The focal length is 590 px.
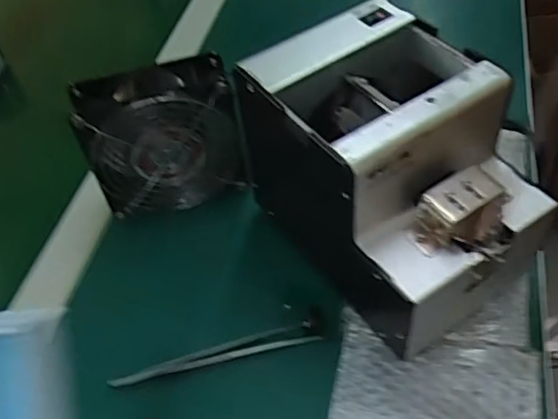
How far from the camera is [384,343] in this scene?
1.344 ft

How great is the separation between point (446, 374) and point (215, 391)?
15.5 cm

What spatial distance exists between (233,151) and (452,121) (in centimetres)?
18.9

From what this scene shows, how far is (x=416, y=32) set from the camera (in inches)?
15.85

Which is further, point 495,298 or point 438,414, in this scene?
point 495,298

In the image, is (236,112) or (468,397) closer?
(468,397)

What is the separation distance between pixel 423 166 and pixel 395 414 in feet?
0.507

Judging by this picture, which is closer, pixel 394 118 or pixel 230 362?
pixel 394 118

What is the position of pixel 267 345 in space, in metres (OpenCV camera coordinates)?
(-0.008, 0.095, 0.412)

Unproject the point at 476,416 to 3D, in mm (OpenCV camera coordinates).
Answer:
(124, 129, 369)

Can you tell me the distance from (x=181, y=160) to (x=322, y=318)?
169 mm

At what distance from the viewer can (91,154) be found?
0.454 m

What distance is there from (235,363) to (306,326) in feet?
0.185

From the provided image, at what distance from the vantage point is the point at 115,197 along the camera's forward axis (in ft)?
1.606

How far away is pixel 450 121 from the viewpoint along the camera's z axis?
0.348 m

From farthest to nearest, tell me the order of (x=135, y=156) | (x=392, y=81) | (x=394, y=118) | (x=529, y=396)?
(x=135, y=156) → (x=392, y=81) → (x=529, y=396) → (x=394, y=118)

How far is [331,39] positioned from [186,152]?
14.8cm

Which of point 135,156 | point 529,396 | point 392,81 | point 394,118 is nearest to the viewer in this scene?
point 394,118

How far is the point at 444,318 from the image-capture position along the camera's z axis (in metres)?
0.418

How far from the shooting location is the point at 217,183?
49.9 centimetres

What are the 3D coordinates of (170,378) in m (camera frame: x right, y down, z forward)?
(-0.075, 0.116, 0.406)

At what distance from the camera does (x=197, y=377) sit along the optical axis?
405 millimetres

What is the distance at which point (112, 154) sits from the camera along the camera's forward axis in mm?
456
